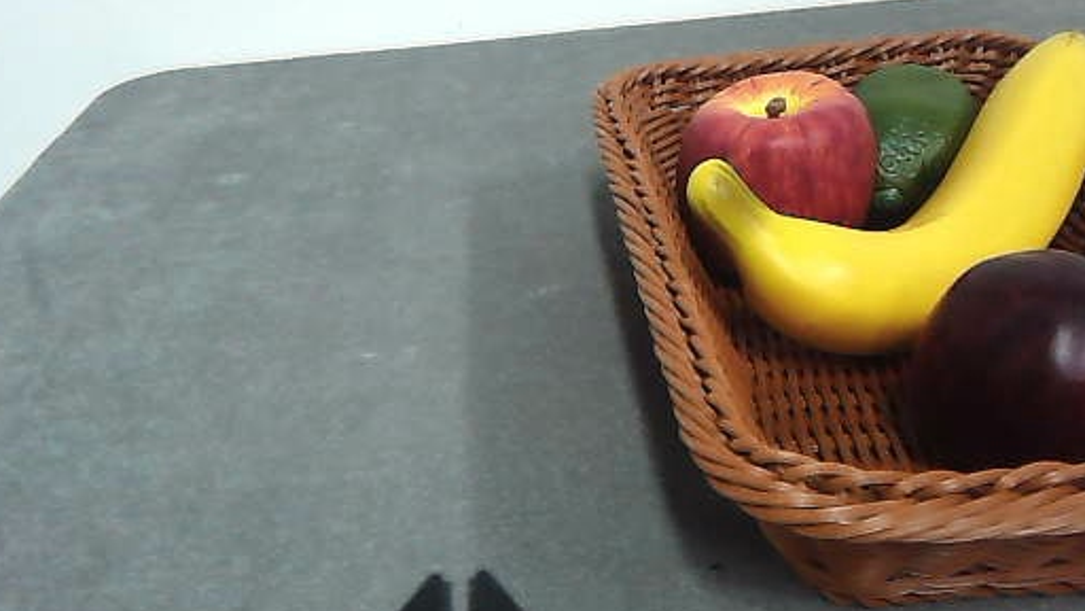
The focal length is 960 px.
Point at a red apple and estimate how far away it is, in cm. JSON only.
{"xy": [795, 134], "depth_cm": 32.6}
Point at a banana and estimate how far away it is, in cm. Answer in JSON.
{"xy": [842, 289], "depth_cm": 29.1}
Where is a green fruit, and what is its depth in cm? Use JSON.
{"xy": [922, 109], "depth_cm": 36.5}
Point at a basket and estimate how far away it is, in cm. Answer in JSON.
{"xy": [791, 427], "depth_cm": 29.9}
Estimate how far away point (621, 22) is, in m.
0.695
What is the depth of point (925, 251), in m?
0.299
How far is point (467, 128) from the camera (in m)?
0.562
